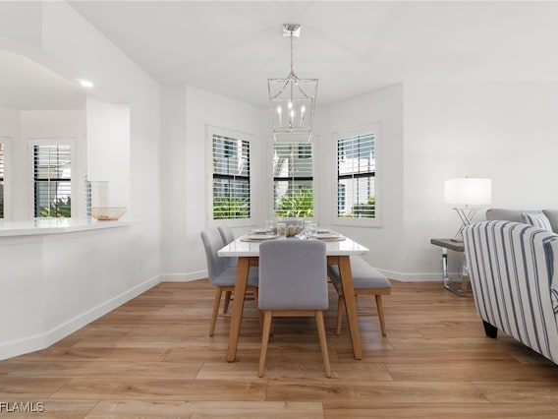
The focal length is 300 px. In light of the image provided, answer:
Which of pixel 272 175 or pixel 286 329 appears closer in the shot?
pixel 286 329

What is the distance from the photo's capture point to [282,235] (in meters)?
2.68

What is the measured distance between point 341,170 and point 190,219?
2.40 meters

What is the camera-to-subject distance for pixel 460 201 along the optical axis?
3365 mm

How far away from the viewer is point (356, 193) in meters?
4.51

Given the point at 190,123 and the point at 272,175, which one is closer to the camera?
the point at 190,123

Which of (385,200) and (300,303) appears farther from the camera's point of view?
(385,200)

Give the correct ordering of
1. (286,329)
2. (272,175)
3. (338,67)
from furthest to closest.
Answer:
1. (272,175)
2. (338,67)
3. (286,329)

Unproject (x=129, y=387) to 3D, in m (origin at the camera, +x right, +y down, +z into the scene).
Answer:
(-0.86, 1.02, 1.75)

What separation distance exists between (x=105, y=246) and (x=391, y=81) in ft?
12.8

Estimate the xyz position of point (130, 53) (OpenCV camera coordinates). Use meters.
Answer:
(-1.59, -1.67, 3.25)

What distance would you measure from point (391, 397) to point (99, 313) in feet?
8.59

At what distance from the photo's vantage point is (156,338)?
93.5 inches

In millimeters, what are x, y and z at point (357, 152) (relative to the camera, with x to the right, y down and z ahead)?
(1196, -863, 4482)

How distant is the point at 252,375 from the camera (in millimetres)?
1833

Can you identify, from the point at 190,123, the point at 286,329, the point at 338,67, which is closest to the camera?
the point at 286,329

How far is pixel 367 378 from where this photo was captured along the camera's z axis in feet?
5.82

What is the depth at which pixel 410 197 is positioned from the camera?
3923 millimetres

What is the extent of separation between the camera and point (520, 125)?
3815mm

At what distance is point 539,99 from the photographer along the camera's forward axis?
3.80 meters

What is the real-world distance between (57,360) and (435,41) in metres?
4.16

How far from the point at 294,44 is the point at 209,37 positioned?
826mm

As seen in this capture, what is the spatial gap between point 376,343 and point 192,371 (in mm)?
1326
